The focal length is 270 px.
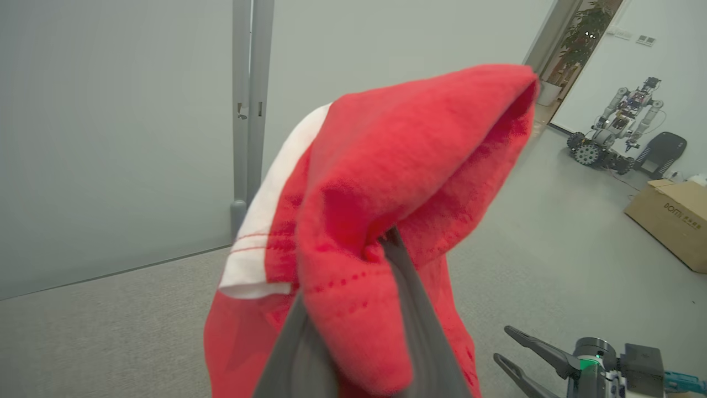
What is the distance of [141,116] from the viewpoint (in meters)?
0.489

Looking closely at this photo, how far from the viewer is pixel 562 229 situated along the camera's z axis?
1.518m

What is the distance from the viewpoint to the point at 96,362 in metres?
0.265

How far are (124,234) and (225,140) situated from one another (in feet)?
1.054

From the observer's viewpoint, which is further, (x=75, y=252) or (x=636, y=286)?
(x=636, y=286)

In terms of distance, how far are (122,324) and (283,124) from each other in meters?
0.497

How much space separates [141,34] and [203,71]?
10.5 cm

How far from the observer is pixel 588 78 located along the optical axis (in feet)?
10.375

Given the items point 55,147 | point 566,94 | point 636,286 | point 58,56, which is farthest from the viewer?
point 566,94

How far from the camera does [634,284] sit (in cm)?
125.8

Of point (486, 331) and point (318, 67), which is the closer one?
point (486, 331)

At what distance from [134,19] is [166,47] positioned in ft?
0.184

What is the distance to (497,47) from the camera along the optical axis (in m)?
0.901

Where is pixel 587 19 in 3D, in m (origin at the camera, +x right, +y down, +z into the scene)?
(2.899, -2.119, 3.192)

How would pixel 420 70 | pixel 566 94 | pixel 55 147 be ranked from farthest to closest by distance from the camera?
pixel 566 94 > pixel 420 70 > pixel 55 147

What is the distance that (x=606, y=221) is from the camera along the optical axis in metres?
1.721

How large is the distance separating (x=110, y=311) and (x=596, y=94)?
4364mm

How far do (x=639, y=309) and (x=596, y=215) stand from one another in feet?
2.723

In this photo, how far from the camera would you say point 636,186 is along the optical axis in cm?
245.2

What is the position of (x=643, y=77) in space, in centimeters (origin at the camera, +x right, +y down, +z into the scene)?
(297.7, -116.4, 261.3)

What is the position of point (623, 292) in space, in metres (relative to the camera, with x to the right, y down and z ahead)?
(1.253, 0.477, 1.193)

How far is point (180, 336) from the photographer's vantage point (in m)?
0.306

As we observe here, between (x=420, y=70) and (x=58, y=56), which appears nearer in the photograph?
(x=58, y=56)
